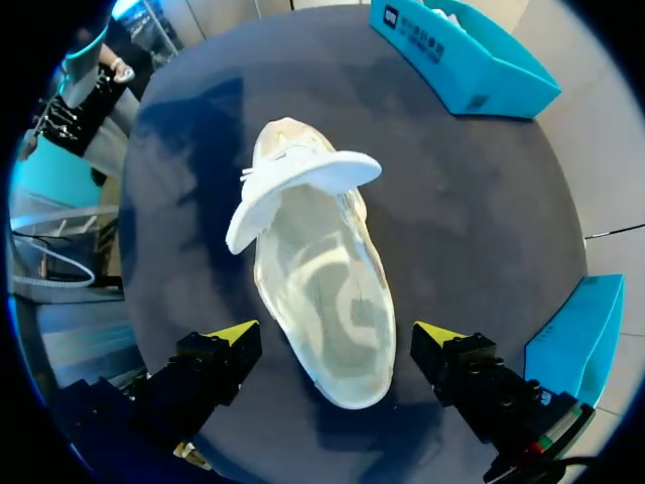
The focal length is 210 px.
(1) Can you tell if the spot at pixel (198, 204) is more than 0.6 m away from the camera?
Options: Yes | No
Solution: No
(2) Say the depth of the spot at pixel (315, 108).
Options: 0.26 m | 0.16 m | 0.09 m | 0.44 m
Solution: 0.26 m
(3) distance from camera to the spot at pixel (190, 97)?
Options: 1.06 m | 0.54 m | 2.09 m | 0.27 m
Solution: 0.27 m
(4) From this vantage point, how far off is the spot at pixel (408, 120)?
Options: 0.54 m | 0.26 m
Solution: 0.26 m
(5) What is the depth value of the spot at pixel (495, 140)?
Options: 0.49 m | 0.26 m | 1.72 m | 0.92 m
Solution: 0.26 m
